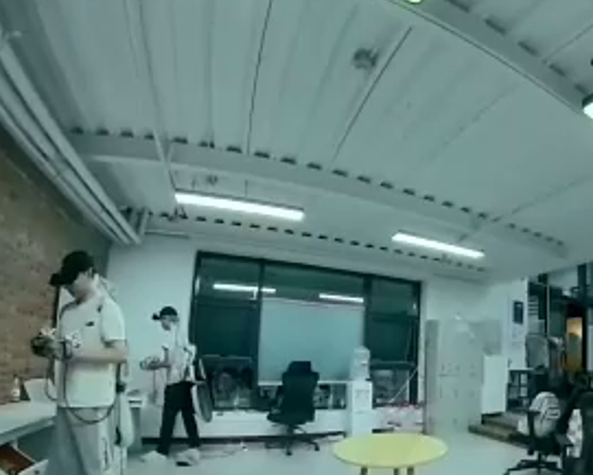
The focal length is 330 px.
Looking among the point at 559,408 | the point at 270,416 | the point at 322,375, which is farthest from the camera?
the point at 322,375

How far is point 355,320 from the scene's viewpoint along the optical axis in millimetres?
5052

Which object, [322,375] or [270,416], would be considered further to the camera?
[322,375]

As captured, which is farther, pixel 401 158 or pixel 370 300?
pixel 370 300

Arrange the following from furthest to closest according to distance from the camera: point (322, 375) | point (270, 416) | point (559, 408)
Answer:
point (322, 375), point (270, 416), point (559, 408)

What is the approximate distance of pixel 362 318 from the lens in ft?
16.630

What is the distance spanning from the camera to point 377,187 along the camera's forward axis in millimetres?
3477

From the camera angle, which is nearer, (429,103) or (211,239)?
(429,103)

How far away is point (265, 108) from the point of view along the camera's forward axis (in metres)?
2.735

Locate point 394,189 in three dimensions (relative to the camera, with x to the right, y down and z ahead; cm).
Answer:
(98.2, -53.3, 349.7)

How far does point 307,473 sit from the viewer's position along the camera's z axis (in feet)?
9.482

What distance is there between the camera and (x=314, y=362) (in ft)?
15.756

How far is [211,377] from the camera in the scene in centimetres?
465.3

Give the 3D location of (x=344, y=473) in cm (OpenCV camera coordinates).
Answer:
(29.5, 233.2, 283.7)

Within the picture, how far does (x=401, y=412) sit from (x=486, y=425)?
56.68 inches

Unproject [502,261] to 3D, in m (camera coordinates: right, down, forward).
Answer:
(3.060, 0.226, 4.451)

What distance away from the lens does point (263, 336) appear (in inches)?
192.65

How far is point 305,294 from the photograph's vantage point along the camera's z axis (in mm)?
5126

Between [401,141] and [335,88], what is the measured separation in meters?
0.720

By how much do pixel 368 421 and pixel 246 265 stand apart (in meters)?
2.856

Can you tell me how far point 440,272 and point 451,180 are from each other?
255.9 centimetres

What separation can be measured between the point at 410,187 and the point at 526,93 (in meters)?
1.629

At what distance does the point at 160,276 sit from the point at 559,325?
6.181 metres
